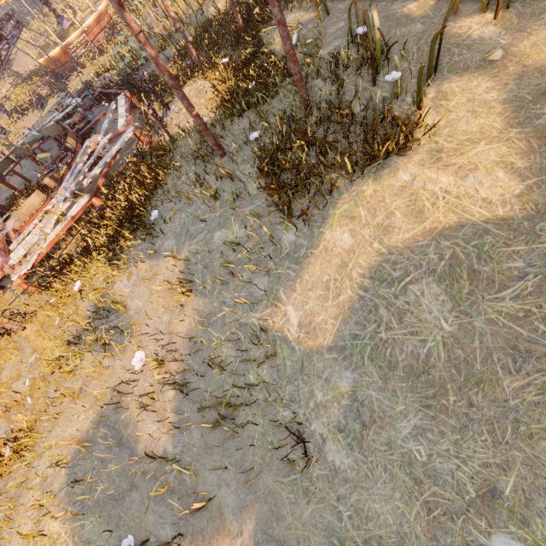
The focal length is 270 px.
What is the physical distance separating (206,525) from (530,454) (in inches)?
144

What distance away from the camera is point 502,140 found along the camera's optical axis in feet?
12.2

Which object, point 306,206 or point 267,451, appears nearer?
point 267,451

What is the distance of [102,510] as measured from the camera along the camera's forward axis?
423cm

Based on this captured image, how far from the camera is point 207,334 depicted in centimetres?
470

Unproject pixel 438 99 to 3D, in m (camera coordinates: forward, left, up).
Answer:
(4.46, -2.70, 2.84)

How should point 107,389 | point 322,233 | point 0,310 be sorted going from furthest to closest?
point 0,310 > point 107,389 > point 322,233

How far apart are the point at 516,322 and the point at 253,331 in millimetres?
3048

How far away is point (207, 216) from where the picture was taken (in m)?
5.68

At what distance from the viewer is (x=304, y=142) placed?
498 cm

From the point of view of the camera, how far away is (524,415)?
251 cm

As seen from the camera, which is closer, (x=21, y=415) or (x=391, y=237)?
(x=391, y=237)

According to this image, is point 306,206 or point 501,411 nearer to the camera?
point 501,411

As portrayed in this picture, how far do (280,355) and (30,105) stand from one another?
3035 cm

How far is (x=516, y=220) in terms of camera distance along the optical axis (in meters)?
3.23

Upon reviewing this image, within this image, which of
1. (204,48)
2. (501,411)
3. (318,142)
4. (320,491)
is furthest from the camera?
(204,48)

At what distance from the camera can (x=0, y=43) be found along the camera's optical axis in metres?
9.34

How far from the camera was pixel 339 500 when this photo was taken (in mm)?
2912

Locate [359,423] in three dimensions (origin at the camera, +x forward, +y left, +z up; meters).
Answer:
(3.10, -0.98, -1.71)

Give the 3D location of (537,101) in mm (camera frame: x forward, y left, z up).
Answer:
(3783, -3671, 2382)

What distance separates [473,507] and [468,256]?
98.3 inches

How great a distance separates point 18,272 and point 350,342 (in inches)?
352

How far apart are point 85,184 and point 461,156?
9.84m
